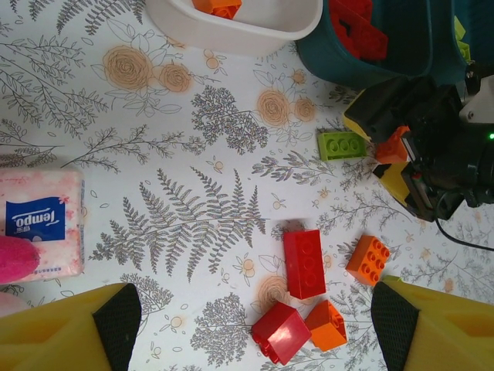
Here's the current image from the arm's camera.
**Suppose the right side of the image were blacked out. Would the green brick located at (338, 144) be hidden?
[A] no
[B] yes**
[B]

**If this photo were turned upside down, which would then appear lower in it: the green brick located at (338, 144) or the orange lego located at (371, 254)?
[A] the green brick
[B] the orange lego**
[A]

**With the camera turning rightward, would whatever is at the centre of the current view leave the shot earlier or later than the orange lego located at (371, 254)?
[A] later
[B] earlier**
[B]

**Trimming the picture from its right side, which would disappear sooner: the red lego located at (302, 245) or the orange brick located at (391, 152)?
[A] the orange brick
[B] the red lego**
[A]

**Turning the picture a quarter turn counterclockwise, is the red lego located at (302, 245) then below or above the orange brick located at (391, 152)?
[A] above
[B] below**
[B]

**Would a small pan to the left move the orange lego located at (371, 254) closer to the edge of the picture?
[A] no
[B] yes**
[B]

